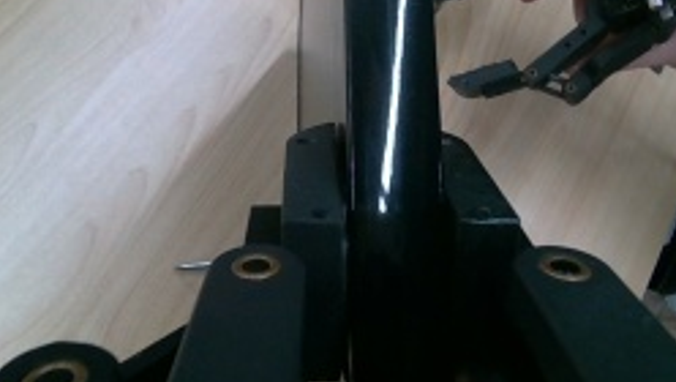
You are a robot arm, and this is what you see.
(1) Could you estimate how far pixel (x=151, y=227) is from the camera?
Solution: 0.342 m
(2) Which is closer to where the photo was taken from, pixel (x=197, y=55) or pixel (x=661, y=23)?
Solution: pixel (x=661, y=23)
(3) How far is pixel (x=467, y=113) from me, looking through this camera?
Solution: 0.439 m
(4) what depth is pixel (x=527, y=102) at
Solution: 0.462 m
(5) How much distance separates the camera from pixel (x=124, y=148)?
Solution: 0.344 m
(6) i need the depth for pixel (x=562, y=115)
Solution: 0.472 m
